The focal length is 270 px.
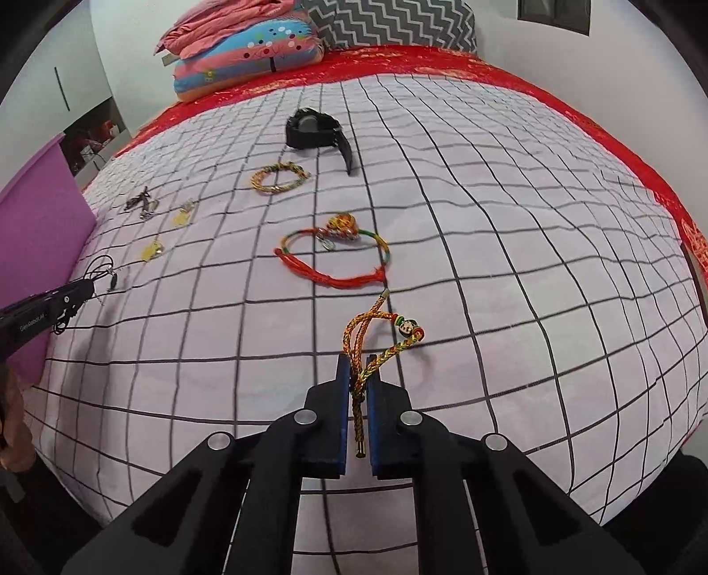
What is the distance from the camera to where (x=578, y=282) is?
0.151 meters

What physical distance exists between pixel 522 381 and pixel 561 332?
4.7 centimetres

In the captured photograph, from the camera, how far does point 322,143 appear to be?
28.9 centimetres

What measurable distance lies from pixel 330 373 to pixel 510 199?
8.73 inches

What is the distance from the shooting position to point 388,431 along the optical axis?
0.234 feet

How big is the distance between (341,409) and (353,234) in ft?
0.458

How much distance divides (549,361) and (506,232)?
0.349ft

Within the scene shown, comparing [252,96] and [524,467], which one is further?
[252,96]

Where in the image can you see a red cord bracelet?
[337, 261]

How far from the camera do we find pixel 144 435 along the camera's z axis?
0.120 meters

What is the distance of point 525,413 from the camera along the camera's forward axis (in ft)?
0.380

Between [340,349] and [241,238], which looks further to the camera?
[241,238]

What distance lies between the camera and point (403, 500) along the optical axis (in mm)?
100

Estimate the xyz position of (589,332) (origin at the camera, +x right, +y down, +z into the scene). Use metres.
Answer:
(0.158, 0.028, 0.130)

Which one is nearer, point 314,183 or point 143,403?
point 143,403

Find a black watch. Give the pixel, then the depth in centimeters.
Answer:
(317, 130), 29.8 centimeters

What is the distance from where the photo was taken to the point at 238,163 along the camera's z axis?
0.304 meters

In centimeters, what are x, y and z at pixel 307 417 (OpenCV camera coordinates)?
(-1.4, 3.8, 7.3)

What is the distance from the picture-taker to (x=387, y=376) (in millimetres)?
141

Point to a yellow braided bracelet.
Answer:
(279, 177)

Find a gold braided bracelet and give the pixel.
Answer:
(381, 330)
